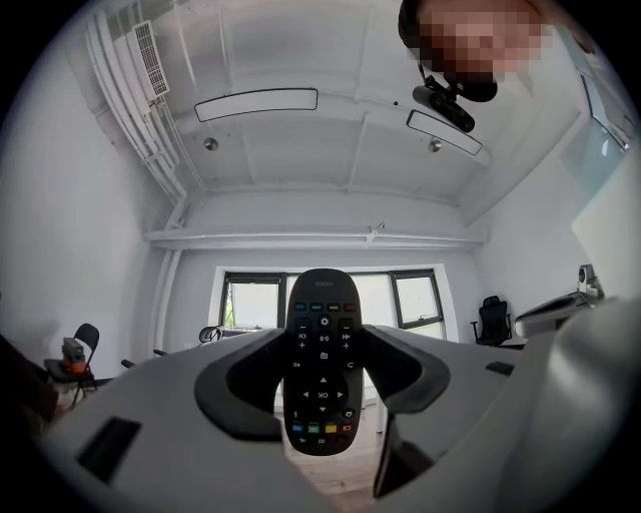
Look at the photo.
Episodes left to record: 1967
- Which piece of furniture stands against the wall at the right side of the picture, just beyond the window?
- A black office chair.
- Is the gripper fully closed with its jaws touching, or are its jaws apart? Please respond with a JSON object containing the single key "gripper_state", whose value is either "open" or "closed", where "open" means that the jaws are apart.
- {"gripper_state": "open"}
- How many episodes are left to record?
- There are 1967 episodes left to record.
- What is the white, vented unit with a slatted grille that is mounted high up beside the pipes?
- It appears to be an air conditioning or ventilation unit.
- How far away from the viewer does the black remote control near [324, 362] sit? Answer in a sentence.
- The black remote control near [324, 362] lies at roughly 9 cm from the camera.
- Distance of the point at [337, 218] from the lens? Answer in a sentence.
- The camera sees the point at [337, 218] at a depth of 215 cm.
